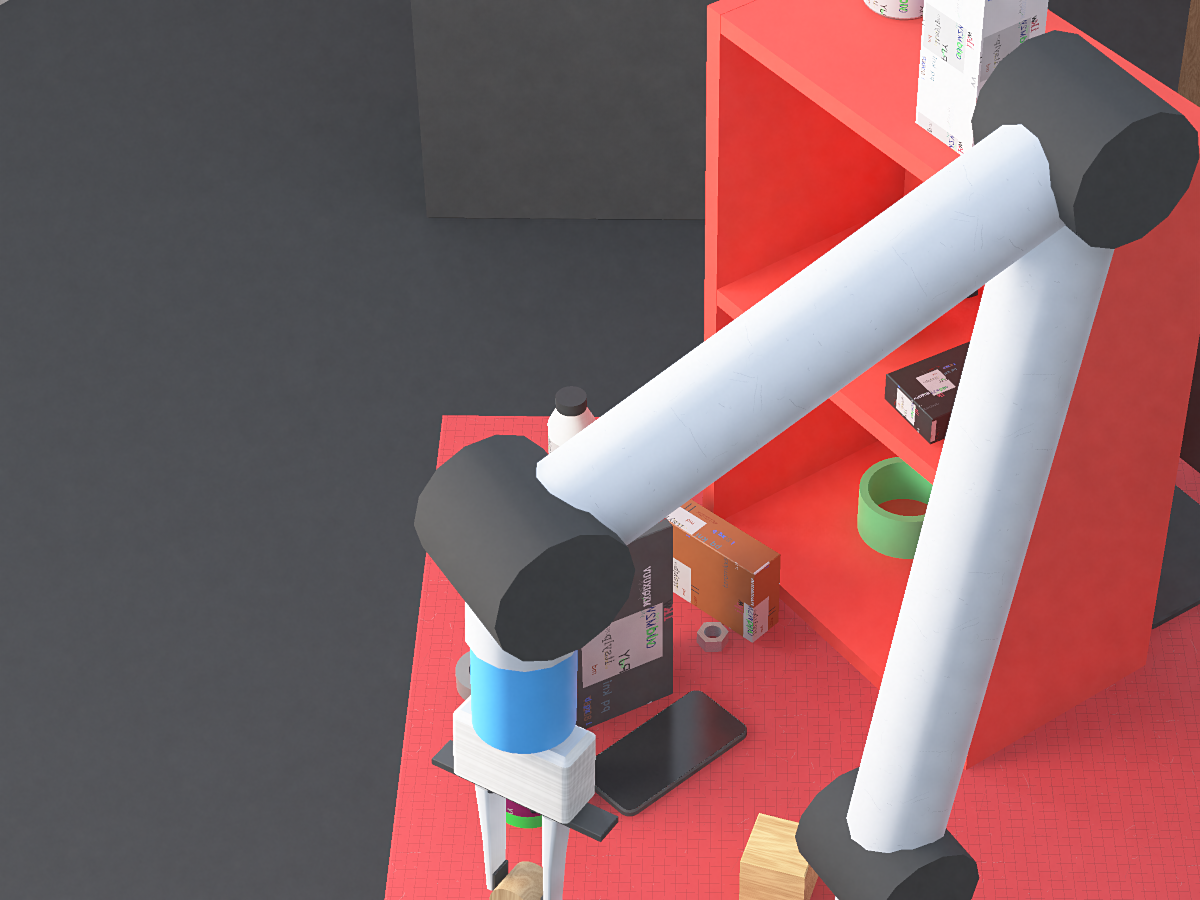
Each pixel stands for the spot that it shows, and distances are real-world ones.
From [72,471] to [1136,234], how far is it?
246.7cm

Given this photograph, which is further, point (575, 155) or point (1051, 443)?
point (575, 155)

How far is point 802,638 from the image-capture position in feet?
8.421

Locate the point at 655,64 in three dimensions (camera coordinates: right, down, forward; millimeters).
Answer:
(84, -581, 4163)

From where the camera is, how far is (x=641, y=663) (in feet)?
8.098

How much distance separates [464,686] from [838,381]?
0.879 m

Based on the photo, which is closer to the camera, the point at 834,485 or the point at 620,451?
the point at 620,451

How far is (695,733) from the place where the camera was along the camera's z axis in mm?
2470

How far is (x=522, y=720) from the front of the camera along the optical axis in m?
1.756

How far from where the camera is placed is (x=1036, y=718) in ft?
8.094

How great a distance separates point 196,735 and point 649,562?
132.6 centimetres

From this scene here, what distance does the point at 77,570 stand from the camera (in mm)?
3792

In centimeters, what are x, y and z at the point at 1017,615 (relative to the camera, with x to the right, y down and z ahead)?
(35.5, 14.1, 234.8)

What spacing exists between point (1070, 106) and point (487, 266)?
2627mm

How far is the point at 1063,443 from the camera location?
224.1 cm

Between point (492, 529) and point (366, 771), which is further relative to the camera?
point (366, 771)

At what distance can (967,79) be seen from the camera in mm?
2074
